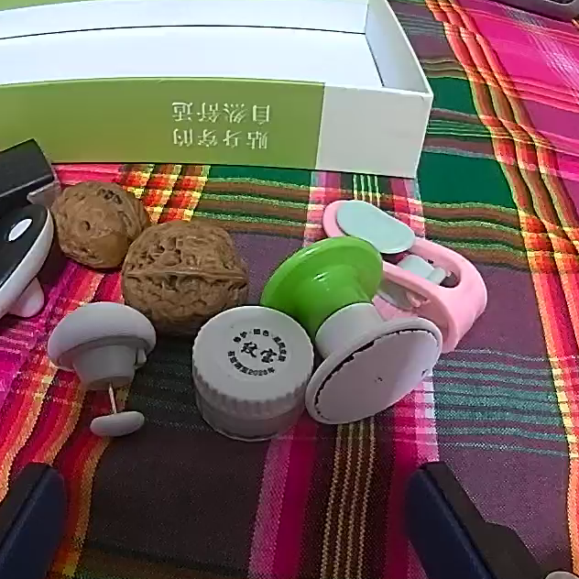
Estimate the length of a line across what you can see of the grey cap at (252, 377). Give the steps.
True span ≈ 3.0 cm
Opposite edges: (252, 306), (252, 439)
Apparent span = 439 - 306 = 133 px
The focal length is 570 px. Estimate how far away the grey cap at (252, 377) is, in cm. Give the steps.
Depth = focal length × true span / apparent span = 570 × 3.0 / 133 = 12.9 cm
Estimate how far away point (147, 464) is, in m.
0.125
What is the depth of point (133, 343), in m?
0.128
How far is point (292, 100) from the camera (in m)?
0.174
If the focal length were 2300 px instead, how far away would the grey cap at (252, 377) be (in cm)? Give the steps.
Depth = focal length × true span / apparent span = 2300 × 3.0 / 133 = 51.9 cm
